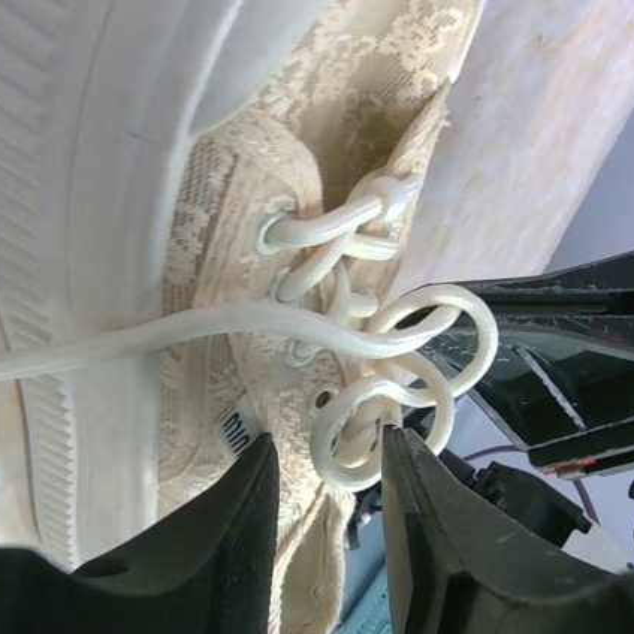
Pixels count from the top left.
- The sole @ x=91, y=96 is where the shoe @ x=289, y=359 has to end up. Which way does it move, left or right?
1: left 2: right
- 1
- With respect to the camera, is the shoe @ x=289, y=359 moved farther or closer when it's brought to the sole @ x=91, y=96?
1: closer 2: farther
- 1
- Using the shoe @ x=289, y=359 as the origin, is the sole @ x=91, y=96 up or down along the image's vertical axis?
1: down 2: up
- 2
